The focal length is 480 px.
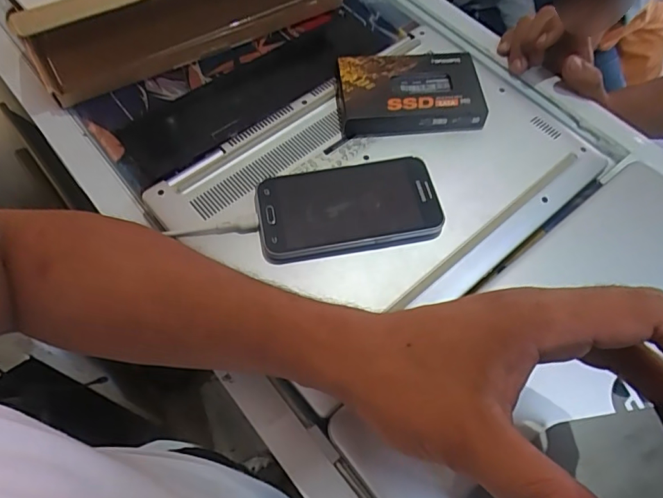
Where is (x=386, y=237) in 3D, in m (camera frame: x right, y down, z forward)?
(0.038, -0.008, 0.336)

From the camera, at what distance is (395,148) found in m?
0.38

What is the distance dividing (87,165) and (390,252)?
0.25m

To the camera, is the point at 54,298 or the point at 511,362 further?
the point at 54,298

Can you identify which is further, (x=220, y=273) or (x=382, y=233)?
(x=382, y=233)

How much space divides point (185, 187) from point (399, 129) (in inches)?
6.73

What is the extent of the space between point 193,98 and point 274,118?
0.288ft

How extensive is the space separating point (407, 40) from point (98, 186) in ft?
0.98

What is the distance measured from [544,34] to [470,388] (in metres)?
0.36

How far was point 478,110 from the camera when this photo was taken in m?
0.39

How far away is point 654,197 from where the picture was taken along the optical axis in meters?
0.37

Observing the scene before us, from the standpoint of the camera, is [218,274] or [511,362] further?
[218,274]

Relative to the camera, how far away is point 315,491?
29.1 centimetres

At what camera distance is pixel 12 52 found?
1.445ft

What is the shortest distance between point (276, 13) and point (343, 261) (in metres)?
0.25

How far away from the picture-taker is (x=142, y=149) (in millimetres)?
391

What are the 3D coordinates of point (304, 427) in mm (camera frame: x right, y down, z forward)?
(-17, 113, 308)

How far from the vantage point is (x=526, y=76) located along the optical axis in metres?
0.46

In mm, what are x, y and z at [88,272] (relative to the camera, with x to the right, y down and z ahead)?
(-136, 13, 270)

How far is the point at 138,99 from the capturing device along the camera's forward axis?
1.372 ft

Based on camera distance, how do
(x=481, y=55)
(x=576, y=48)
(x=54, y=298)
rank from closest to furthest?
(x=54, y=298)
(x=576, y=48)
(x=481, y=55)

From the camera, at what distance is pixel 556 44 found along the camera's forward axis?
424 mm

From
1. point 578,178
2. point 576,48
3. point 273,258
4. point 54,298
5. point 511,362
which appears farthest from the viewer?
point 576,48
